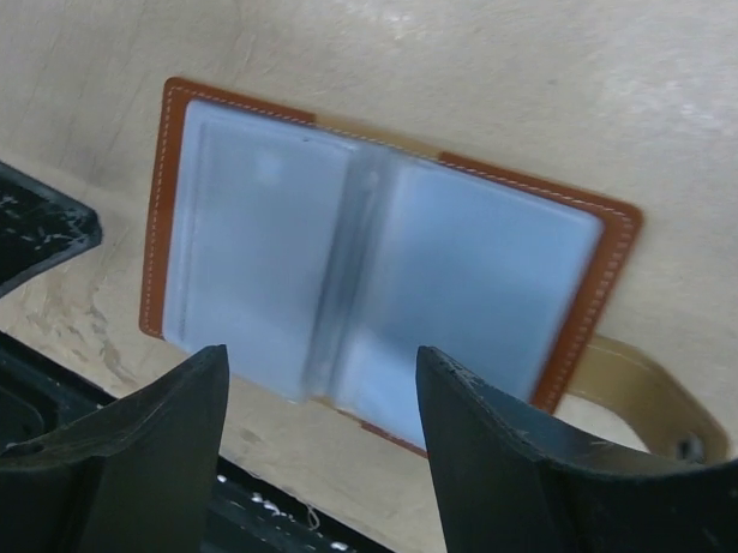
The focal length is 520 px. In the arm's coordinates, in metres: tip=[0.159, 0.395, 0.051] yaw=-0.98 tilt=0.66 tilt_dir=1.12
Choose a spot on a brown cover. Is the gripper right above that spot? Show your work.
Brown cover: pixel (619, 216)
Spot straight below the gripper: (356, 327)
Offset right in the image ≈ 0.076 m
Offset up in the image ≈ 0.042 m
Image right, in the arm's axes = (cos(yaw), sin(yaw)) = (cos(-0.98), sin(-0.98)) = (0.557, -0.830)
Image up, in the arm's axes = (-sin(yaw), cos(yaw)) = (0.830, 0.557)
Move = offset right × image right + offset up × image up = 0.076 × (0.557, -0.830) + 0.042 × (0.830, 0.557) = (0.077, -0.040) m
Goal = tip + move = (0.159, 0.395) + (0.077, -0.040) = (0.236, 0.355) m
Distance to move = √(0.077² + (-0.040)²) = 0.087 m
Lined up (within 0.02 m)? 0.087 ≥ 0.02, so no
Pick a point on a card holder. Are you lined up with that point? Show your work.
Card holder: pixel (348, 246)
Spot straight below the gripper: (356, 327)
Offset right in the image ≈ -0.001 m
Offset up in the image ≈ 0.029 m
Image right, in the arm's axes = (cos(yaw), sin(yaw)) = (cos(-0.98), sin(-0.98)) = (0.557, -0.830)
Image up, in the arm's axes = (-sin(yaw), cos(yaw)) = (0.830, 0.557)
Move = offset right × image right + offset up × image up = -0.001 × (0.557, -0.830) + 0.029 × (0.830, 0.557) = (0.024, 0.017) m
Goal = tip + move = (0.159, 0.395) + (0.024, 0.017) = (0.183, 0.412) m
Distance to move = √(0.024² + 0.017²) = 0.029 m
Lined up (within 0.02 m)? 0.029 ≥ 0.02, so no
